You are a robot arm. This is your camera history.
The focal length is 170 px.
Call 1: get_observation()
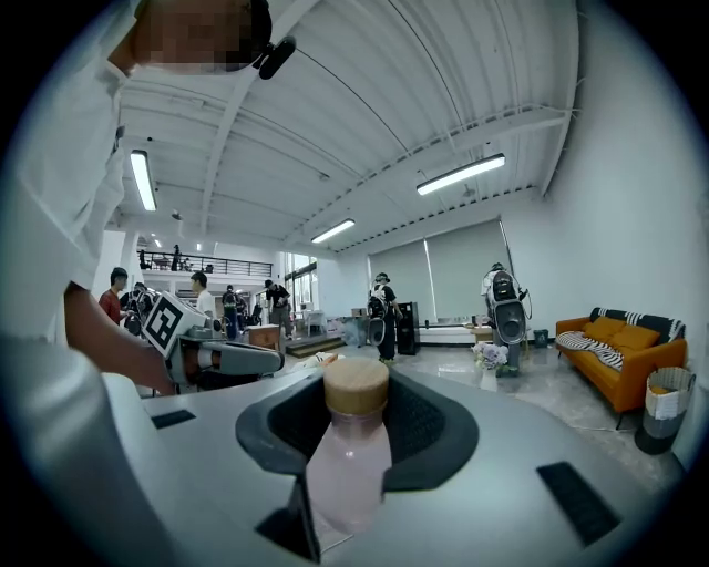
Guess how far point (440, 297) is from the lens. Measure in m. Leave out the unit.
3.81
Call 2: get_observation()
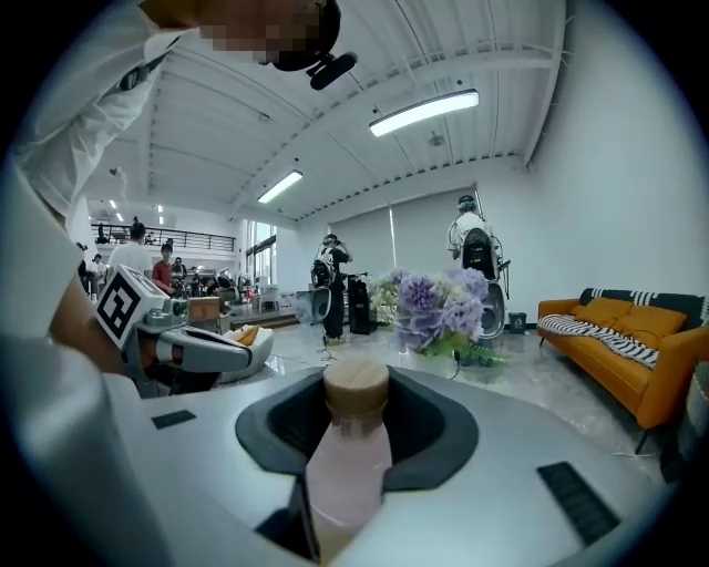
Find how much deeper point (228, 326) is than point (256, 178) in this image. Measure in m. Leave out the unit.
0.66
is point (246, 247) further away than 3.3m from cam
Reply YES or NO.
YES
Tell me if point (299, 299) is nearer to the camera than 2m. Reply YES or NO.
NO
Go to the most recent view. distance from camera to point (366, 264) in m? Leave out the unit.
3.93
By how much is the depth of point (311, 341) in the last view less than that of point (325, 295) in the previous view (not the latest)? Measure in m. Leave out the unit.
3.58
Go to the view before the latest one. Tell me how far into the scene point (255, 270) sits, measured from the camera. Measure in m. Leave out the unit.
7.54
